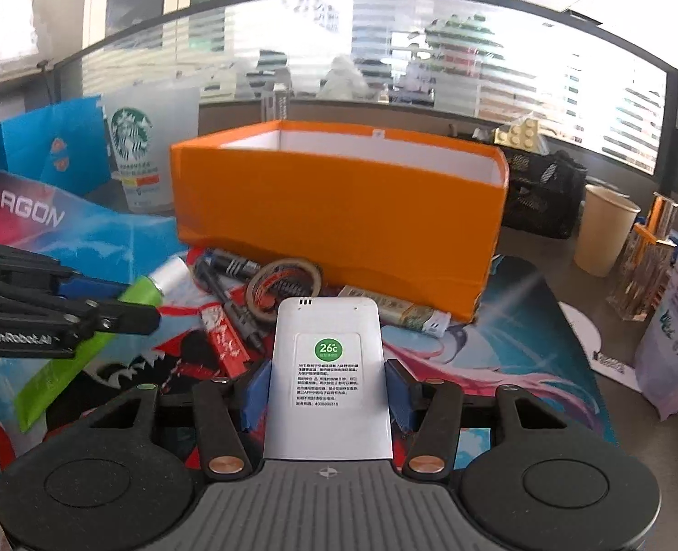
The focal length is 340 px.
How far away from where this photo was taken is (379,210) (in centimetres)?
21.8

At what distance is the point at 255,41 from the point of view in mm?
486

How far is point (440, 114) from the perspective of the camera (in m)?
0.471

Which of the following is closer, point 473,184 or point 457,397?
point 457,397

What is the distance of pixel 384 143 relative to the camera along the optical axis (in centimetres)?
38.2

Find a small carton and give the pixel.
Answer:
[393,313]

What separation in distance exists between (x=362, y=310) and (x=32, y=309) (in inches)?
5.67

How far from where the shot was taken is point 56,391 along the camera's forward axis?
0.130 meters

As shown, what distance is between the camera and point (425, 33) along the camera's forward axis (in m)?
0.416

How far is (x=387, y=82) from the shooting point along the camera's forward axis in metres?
0.475

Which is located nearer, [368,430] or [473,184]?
[368,430]

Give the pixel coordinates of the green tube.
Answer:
[87,338]

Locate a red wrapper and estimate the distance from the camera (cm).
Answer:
[224,338], 19.7 cm

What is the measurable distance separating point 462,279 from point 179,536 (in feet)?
0.704

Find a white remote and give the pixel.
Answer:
(329, 374)

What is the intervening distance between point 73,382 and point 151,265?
149 millimetres

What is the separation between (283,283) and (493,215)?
0.145 meters

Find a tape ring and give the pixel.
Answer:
[284, 285]

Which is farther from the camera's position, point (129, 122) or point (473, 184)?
point (129, 122)

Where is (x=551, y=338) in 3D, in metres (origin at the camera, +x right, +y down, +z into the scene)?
(0.164, 0.047, 0.222)

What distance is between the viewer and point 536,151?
0.430m

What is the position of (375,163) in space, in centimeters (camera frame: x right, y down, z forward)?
(2.3, -7.0, 20.6)
